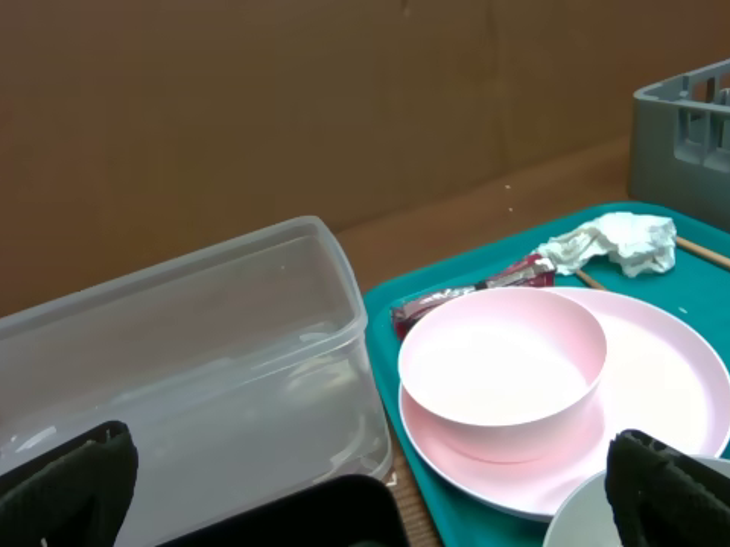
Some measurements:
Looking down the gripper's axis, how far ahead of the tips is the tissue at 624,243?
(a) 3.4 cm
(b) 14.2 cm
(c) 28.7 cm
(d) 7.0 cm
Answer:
c
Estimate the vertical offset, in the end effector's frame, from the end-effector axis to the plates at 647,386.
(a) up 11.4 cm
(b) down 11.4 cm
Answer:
b
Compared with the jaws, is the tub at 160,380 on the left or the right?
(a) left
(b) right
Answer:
a
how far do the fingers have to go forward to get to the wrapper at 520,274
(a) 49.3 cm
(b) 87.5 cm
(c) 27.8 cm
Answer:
c
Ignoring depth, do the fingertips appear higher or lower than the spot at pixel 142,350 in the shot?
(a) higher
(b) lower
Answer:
b
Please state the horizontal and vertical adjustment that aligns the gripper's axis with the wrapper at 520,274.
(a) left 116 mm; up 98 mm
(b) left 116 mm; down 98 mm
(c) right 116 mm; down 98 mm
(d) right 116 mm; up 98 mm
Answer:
c
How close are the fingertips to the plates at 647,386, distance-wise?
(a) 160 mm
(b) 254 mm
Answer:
b
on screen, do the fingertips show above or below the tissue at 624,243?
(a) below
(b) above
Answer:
a
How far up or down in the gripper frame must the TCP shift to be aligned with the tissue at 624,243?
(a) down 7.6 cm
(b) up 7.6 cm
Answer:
a
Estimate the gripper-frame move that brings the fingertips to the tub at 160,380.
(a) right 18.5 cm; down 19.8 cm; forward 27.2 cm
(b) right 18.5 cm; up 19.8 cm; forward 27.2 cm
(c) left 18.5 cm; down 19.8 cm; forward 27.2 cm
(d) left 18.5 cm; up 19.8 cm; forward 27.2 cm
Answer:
c
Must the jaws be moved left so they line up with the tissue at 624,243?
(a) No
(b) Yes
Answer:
a
